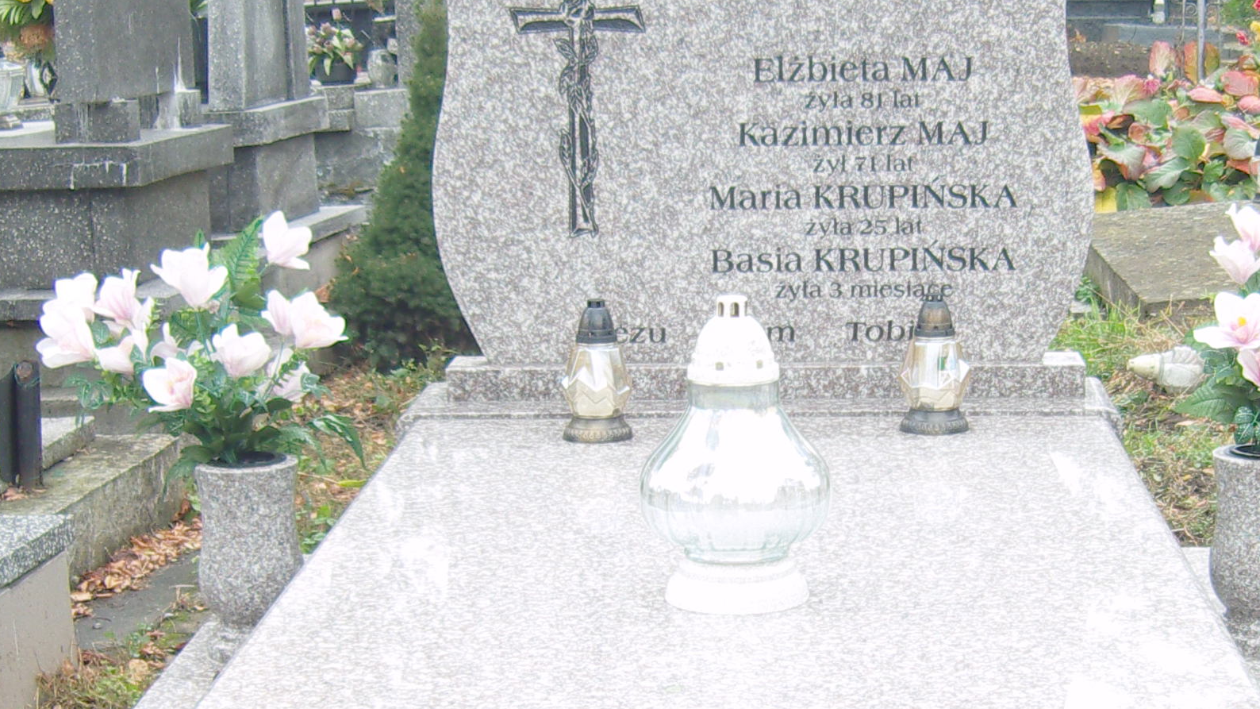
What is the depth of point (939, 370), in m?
3.726
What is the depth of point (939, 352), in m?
3.726
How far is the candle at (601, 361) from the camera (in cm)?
380.0
